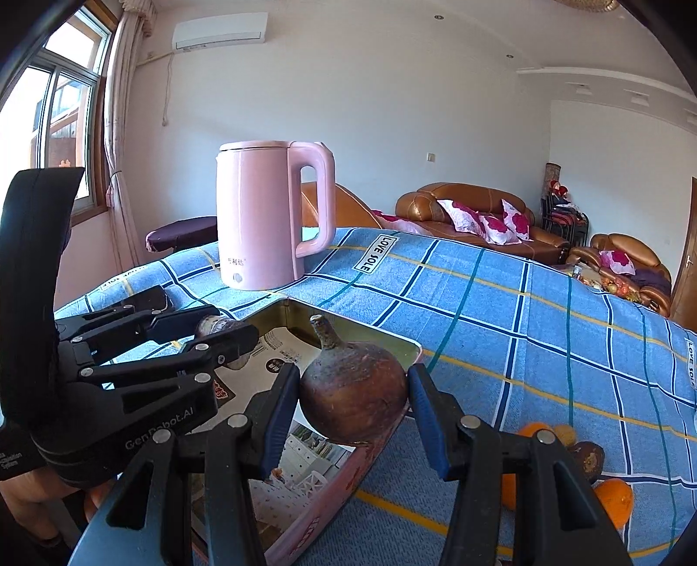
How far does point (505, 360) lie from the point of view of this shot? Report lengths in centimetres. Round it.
~24 centimetres
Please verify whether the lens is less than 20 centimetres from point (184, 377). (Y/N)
Y
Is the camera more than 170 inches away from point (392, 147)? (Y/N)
N
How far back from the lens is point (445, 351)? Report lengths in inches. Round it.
~10 inches
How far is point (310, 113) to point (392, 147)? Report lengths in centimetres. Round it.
~84 centimetres
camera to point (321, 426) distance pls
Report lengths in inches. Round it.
~4 inches
